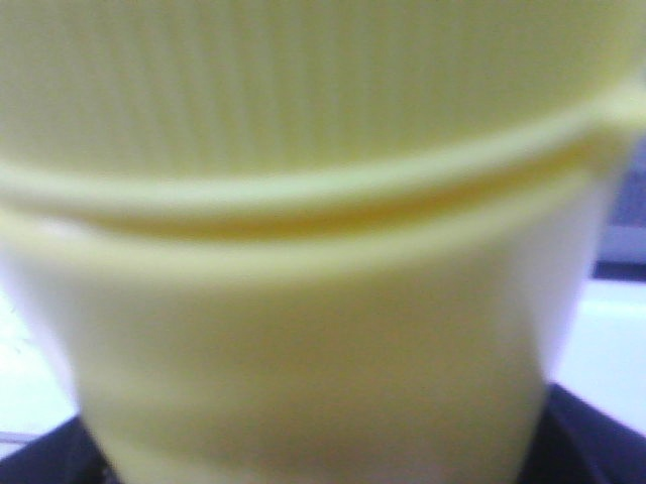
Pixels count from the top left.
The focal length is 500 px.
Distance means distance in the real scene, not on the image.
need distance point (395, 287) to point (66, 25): 9 centimeters
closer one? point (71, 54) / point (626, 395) point (71, 54)
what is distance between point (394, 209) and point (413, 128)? 2 centimeters
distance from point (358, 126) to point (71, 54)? 7 centimeters
